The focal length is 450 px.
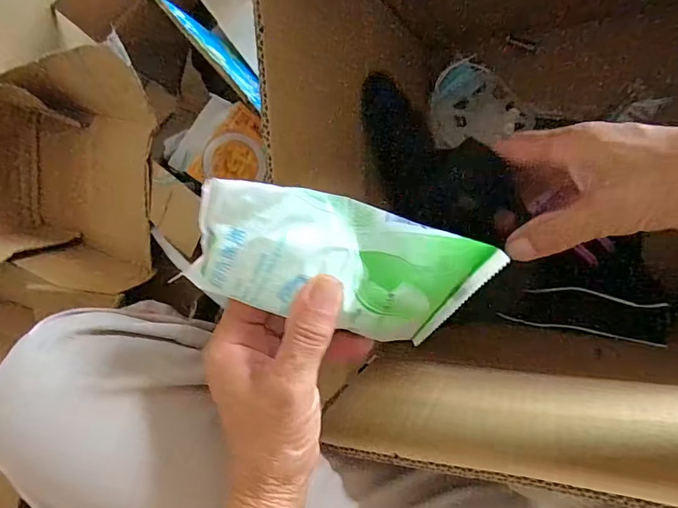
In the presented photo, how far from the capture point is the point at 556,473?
0.278m

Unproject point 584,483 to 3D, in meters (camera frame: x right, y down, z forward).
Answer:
(0.147, 0.138, 0.270)

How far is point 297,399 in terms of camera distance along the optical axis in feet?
0.723

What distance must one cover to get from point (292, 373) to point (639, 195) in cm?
19.3

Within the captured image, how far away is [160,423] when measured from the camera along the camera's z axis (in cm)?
26.7

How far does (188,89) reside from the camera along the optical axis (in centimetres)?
66.0

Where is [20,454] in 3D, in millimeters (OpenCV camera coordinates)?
(-176, 111, 246)

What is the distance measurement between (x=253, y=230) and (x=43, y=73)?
17.78 inches

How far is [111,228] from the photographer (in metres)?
0.621

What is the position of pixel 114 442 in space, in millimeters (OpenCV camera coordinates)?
(-128, 107, 255)

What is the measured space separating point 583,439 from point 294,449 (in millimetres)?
188

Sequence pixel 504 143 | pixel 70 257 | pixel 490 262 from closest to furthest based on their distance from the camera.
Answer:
pixel 490 262, pixel 504 143, pixel 70 257

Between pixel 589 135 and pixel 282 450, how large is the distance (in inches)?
9.10

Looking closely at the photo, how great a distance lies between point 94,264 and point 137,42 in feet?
1.001

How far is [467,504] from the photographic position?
316 mm

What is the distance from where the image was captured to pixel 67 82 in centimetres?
51.7

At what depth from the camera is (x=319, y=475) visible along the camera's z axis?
29.1cm

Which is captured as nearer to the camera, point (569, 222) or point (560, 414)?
point (569, 222)

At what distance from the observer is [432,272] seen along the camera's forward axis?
234 millimetres

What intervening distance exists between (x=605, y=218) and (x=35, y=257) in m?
0.604

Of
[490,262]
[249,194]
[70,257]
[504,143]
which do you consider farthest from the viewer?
[70,257]

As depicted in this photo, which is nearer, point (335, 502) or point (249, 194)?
point (249, 194)
